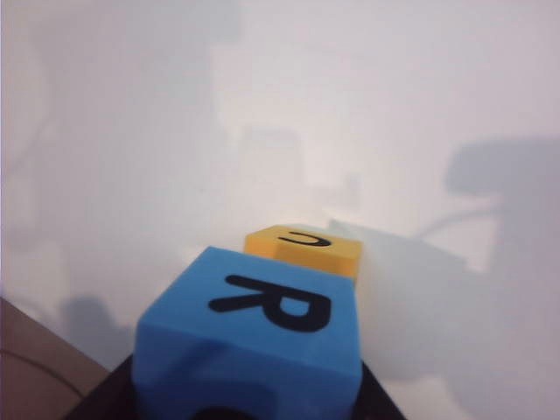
Measured in 3D, the distance from the blue block seen at (253, 343) to the orange block seen at (304, 248) is 9.1 centimetres.
The blue block seen at (253, 343) is at a depth of 8.5 centimetres.
The distance between the lens and the orange block seen at (304, 248) is 17.4 centimetres.
Of the spot at pixel (379, 112) and the spot at pixel (345, 389), the one farther from the camera is the spot at pixel (379, 112).
Measured point to point, the spot at pixel (20, 223) and the spot at pixel (510, 275) are 30.2 centimetres apart.
The distance between the lens and the spot at pixel (408, 164) is 20.5 centimetres.
The extra depth of the spot at pixel (152, 80) over the spot at pixel (510, 275) is 4.6 centimetres.
